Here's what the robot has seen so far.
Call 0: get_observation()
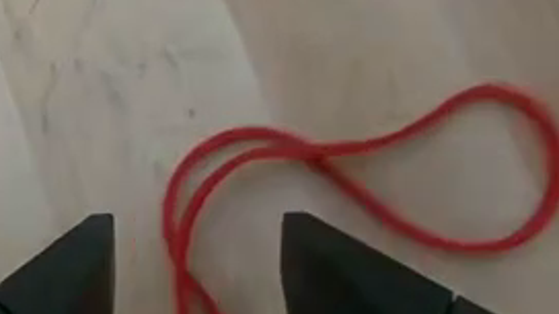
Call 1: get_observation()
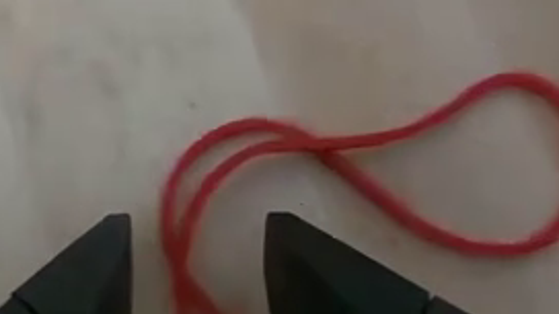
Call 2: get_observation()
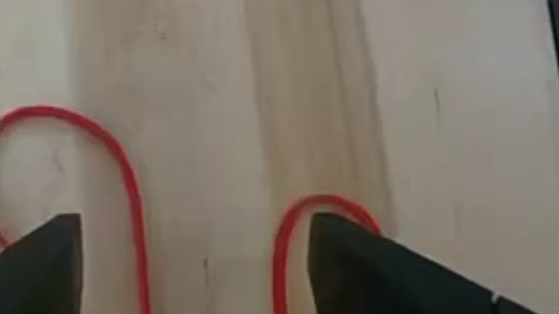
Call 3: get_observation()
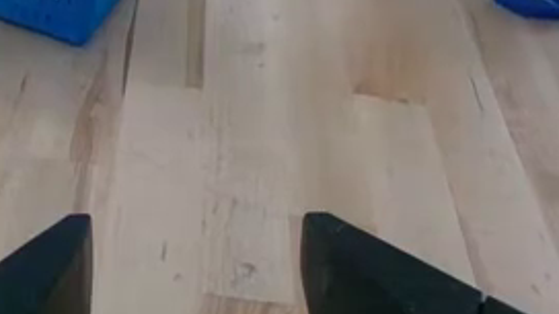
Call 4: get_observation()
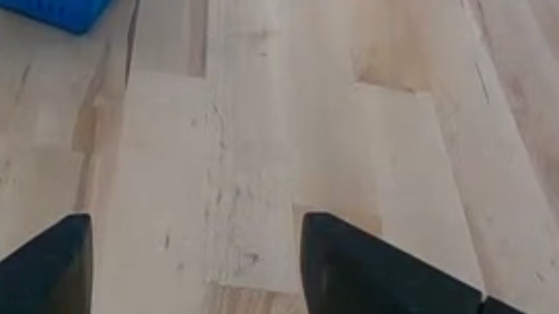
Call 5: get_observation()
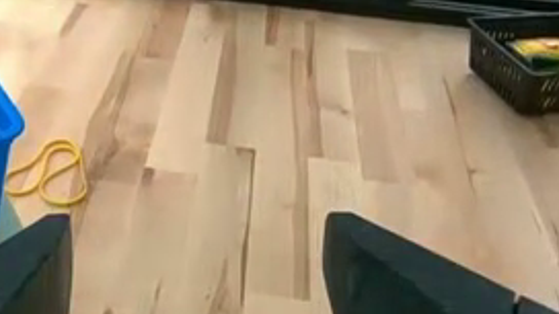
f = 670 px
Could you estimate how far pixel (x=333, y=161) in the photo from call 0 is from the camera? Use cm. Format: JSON {"value_cm": 13.2}
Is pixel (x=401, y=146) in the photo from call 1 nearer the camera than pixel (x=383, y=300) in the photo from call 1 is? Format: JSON {"value": false}
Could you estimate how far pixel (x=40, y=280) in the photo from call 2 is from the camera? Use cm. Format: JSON {"value_cm": 7.5}
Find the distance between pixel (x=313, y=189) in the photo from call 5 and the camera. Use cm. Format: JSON {"value_cm": 54.8}
